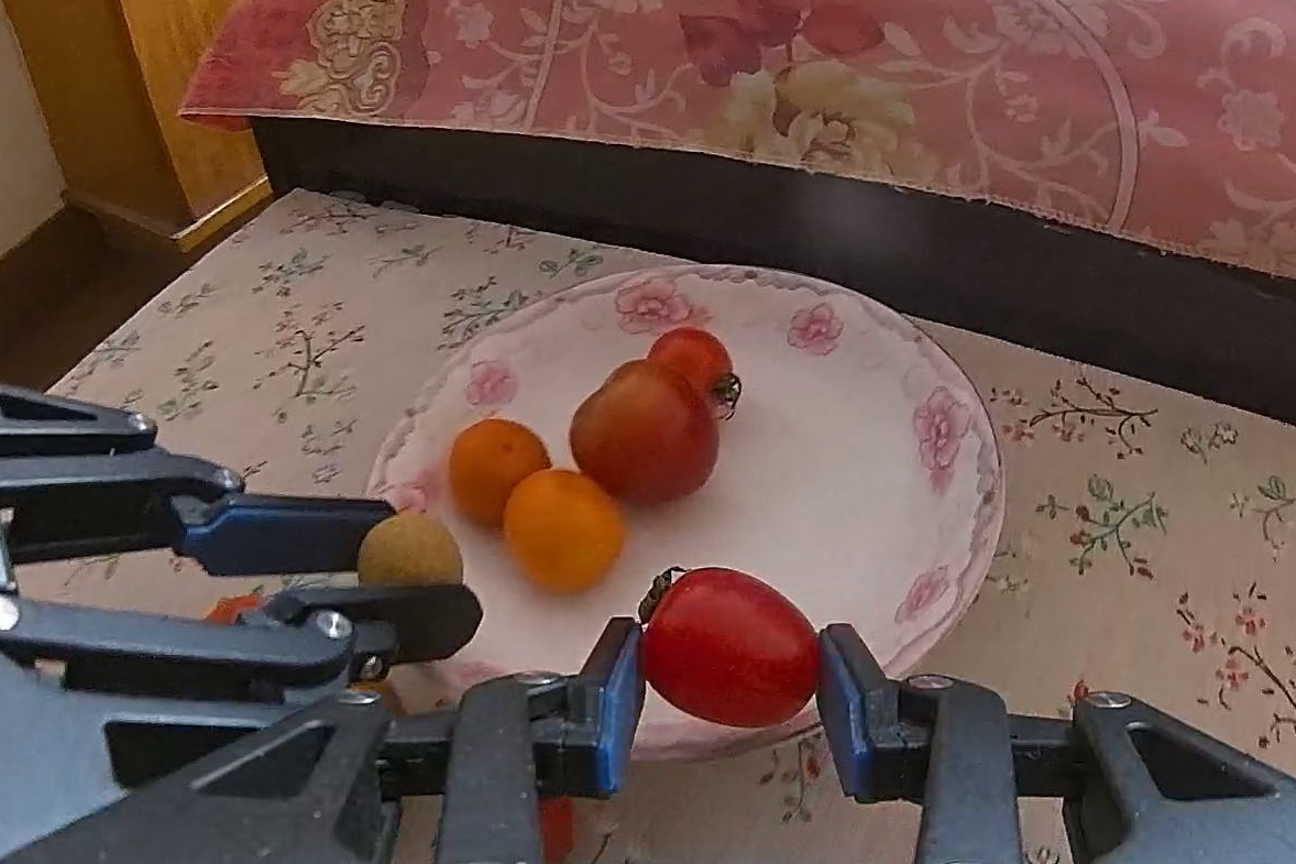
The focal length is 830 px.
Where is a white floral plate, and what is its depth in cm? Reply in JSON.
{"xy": [856, 488], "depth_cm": 24.6}
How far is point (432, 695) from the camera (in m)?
0.22
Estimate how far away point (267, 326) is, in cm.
34.3
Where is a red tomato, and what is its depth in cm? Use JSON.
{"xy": [727, 652], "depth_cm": 13.2}
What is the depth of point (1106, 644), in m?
0.21
